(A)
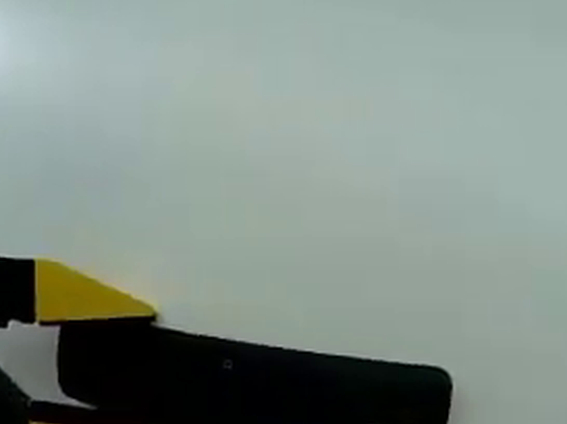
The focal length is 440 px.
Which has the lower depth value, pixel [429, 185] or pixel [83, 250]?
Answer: Pixel [429, 185].
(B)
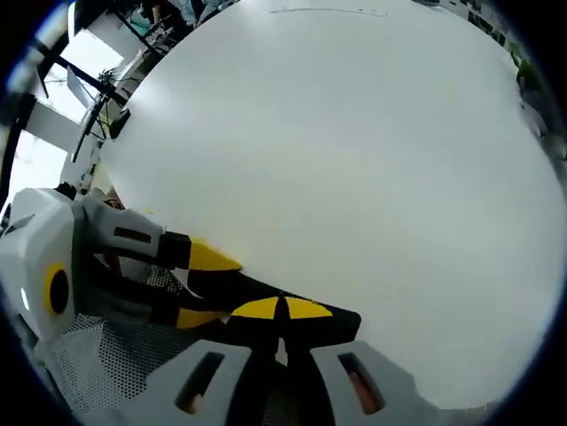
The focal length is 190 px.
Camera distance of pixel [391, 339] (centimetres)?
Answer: 10.8 cm.
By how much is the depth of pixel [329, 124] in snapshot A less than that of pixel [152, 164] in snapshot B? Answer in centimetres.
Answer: 7.8 cm.
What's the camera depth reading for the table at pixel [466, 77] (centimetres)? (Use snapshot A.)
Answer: 14.3 cm.
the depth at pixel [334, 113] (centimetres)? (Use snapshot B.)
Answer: 16.0 cm.
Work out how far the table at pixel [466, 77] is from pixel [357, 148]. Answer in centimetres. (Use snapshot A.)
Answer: 4.8 cm.
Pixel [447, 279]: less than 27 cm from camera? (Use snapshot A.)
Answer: Yes.
